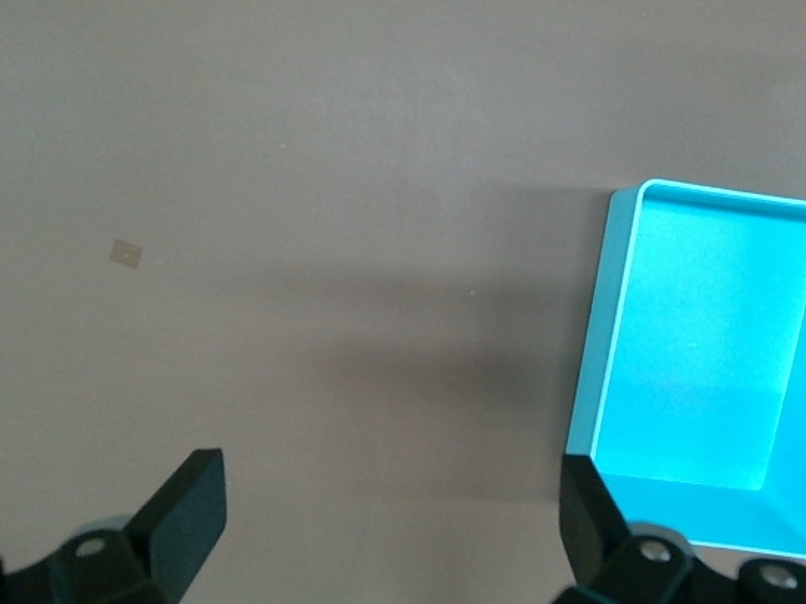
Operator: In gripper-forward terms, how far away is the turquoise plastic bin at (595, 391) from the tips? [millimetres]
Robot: Roughly 349 millimetres.
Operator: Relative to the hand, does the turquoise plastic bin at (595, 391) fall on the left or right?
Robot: Right.
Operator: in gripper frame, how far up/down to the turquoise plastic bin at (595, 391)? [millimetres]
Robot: 102 millimetres down.
